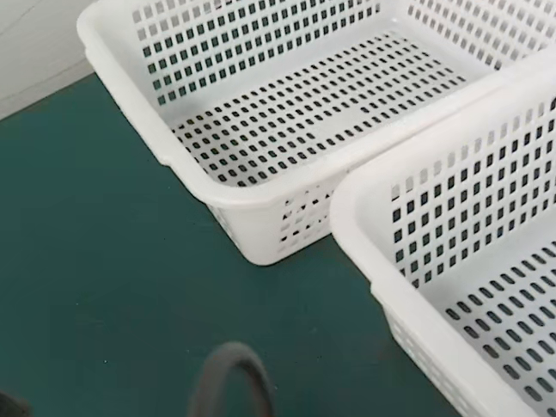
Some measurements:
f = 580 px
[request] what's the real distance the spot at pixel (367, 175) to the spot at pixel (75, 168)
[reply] 28.6 centimeters
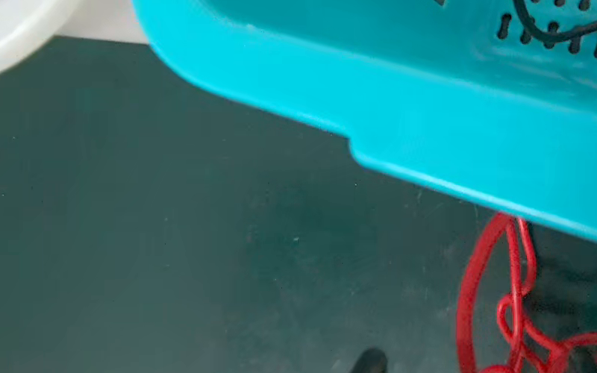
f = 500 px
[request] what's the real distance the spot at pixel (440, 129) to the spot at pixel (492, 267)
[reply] 10.8 centimeters
